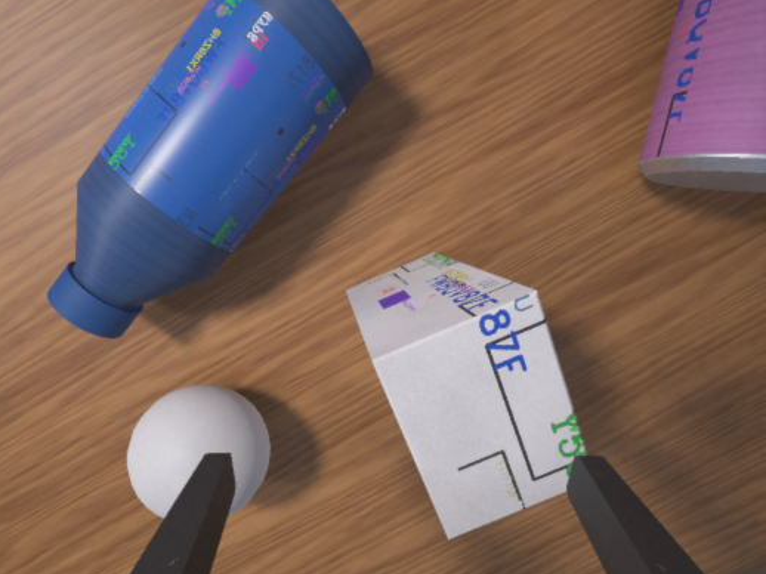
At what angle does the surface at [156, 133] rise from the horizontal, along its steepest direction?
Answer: Approximately 21 deg.
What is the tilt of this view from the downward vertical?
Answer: Approximately 12 deg.
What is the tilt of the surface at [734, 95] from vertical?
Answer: Approximately 37 deg.
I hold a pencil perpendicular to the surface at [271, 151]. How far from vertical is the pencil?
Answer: Approximately 44 deg.
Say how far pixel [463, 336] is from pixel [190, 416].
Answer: Approximately 11.3 cm.
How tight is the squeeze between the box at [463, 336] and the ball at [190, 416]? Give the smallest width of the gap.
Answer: Approximately 5.4 cm.
